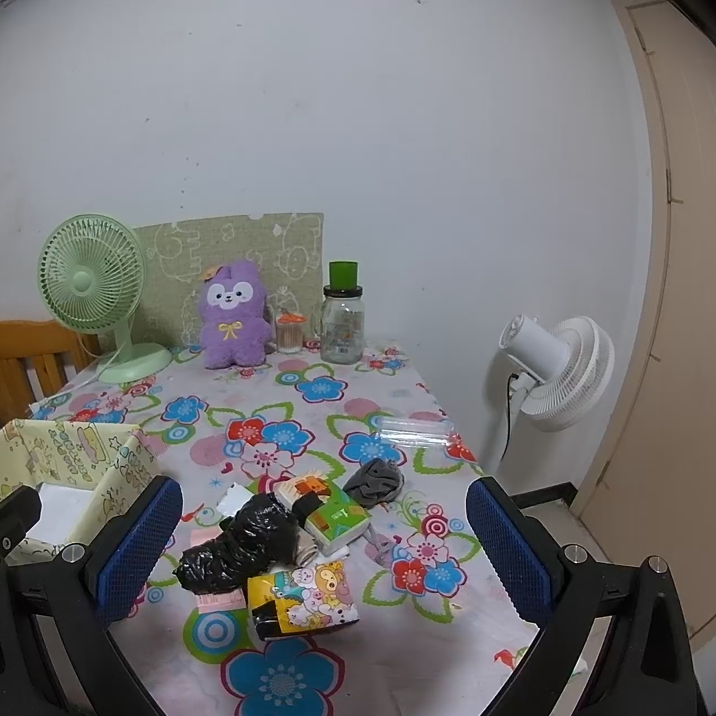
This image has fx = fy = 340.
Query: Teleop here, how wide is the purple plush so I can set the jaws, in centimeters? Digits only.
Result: 12.2
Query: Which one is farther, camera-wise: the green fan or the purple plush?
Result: purple plush
